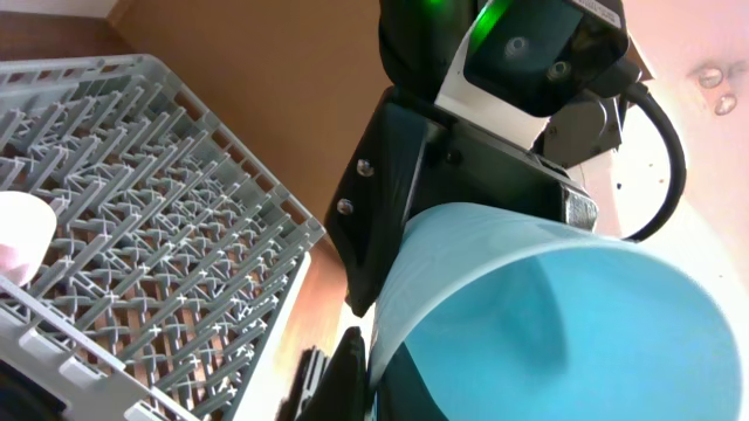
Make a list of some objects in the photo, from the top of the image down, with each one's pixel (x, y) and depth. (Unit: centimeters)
1. pale pink cup: [27, 223]; 34.2 cm
2. gray dish rack: [174, 266]; 56.3 cm

